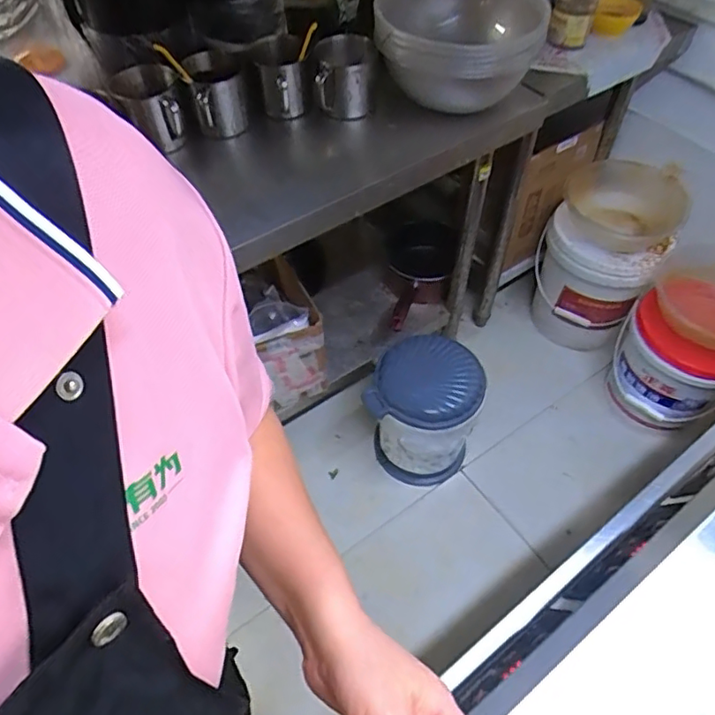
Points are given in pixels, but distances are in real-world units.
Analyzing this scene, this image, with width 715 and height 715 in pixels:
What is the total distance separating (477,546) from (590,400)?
57.1 centimetres

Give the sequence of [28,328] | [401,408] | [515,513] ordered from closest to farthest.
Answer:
1. [28,328]
2. [401,408]
3. [515,513]

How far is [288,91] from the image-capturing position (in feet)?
3.38

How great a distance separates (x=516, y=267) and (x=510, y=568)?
905mm

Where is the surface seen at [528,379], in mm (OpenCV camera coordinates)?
(536, 68, 1835)

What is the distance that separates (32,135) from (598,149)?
1.66 metres

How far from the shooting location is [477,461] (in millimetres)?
1614

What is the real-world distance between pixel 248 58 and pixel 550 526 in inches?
49.47

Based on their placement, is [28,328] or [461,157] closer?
[28,328]

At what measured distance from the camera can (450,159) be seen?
105.8 centimetres

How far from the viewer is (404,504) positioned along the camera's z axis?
1553mm

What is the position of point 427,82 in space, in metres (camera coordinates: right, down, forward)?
(0.112, -0.440, 0.935)

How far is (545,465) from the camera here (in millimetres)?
1584

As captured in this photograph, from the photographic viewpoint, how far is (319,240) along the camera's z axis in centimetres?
169.1

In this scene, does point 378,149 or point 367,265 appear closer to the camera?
point 378,149

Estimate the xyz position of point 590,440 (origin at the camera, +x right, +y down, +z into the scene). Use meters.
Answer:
(0.656, 0.233, 1.647)

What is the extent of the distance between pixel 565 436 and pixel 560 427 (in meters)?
0.04

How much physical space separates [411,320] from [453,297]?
142 millimetres

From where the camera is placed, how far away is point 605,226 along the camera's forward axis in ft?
5.15

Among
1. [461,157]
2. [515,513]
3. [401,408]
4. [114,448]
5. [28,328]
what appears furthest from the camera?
[515,513]

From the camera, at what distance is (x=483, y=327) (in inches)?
74.56

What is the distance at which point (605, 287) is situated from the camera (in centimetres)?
158.6
